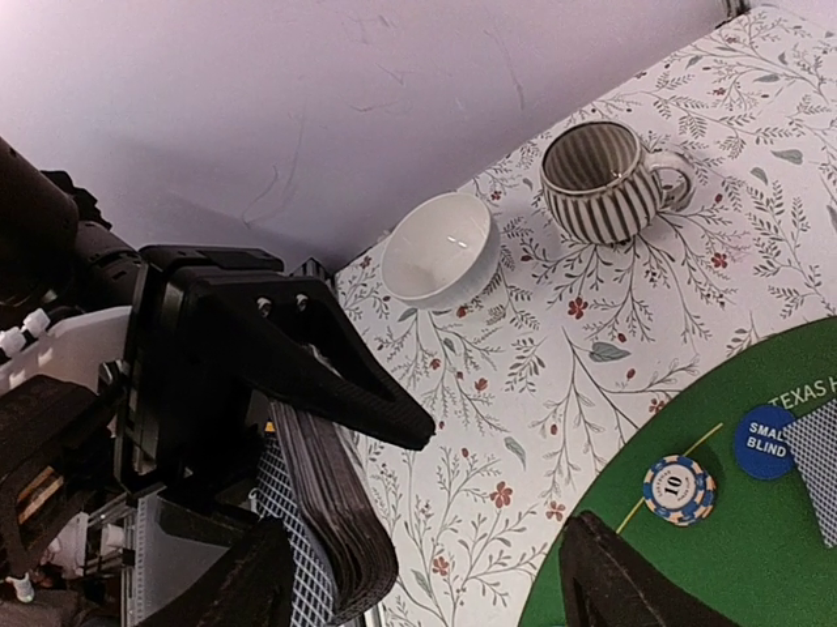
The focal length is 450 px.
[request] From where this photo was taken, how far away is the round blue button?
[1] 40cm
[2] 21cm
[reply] 2
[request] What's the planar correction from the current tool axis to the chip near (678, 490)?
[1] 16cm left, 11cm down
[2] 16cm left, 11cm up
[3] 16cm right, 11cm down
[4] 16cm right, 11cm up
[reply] 3
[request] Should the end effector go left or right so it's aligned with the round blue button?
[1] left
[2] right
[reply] 2
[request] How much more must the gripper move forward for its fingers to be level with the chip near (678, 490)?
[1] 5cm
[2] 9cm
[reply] 2
